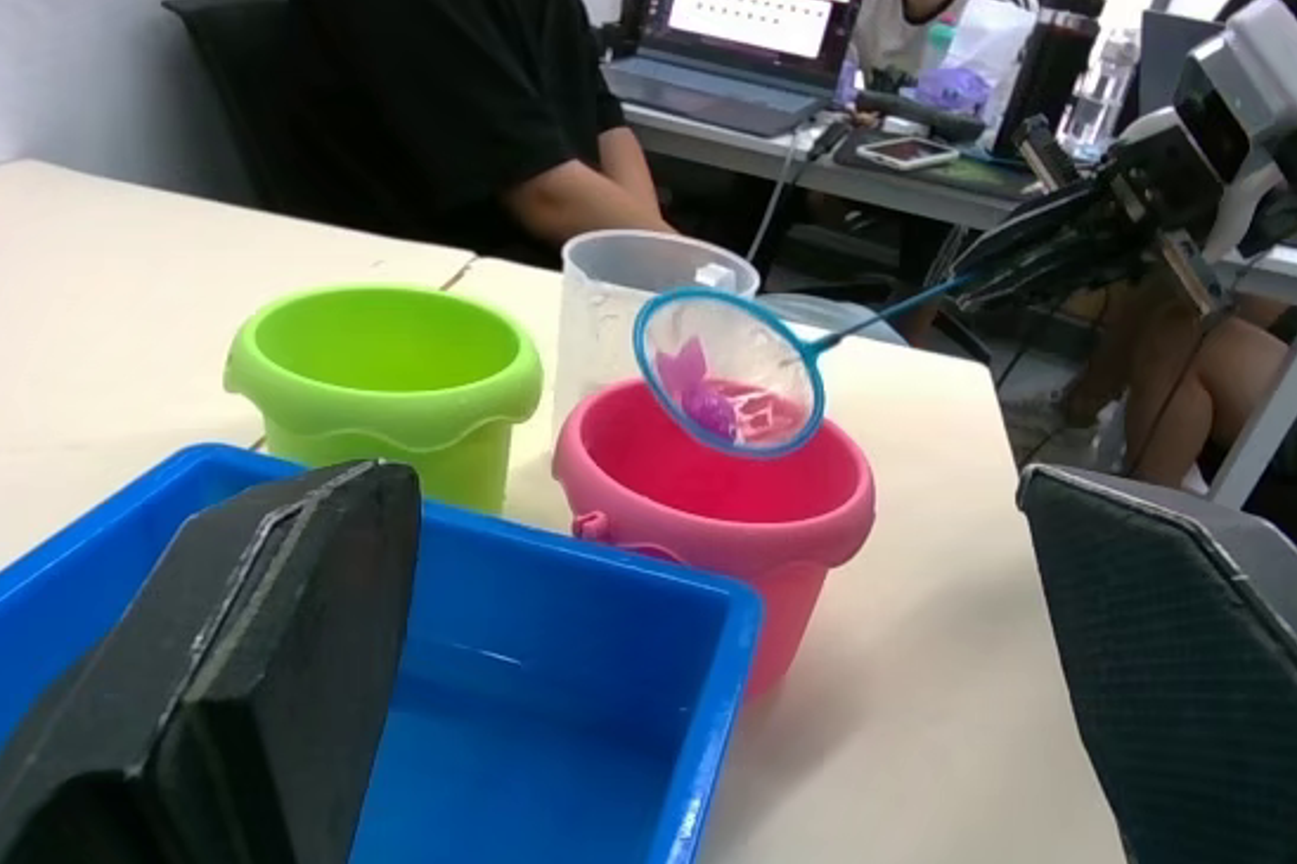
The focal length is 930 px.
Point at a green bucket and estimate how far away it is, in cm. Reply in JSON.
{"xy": [396, 370], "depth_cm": 40.8}
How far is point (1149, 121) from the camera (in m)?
0.378
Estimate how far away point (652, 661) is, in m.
0.302
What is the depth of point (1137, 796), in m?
0.077
